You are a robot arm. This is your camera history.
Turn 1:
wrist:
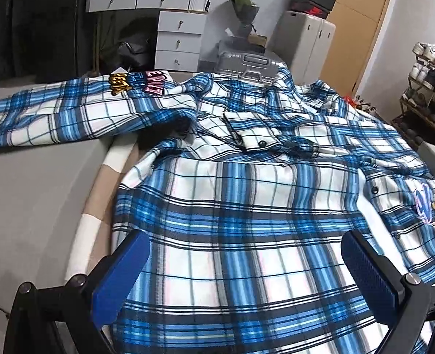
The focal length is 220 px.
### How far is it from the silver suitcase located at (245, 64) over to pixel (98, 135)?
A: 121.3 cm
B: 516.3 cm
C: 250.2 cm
A

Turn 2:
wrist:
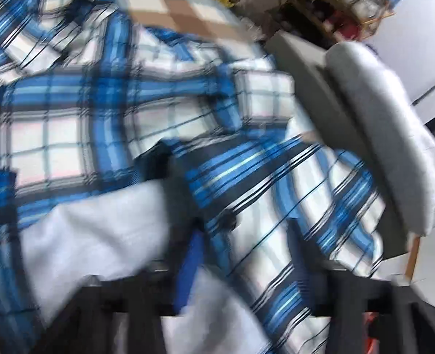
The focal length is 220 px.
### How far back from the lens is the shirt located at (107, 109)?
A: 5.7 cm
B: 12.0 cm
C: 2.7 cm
B

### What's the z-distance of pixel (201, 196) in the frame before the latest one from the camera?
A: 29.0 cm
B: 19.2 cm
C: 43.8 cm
B

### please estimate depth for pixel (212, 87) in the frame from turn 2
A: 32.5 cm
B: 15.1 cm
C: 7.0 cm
B

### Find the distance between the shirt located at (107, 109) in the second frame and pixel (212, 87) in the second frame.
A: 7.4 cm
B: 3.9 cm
A

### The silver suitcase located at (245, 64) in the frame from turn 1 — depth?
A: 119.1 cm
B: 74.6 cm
A

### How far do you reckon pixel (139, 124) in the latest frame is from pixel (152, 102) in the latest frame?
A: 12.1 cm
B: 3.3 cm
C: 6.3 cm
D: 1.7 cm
D

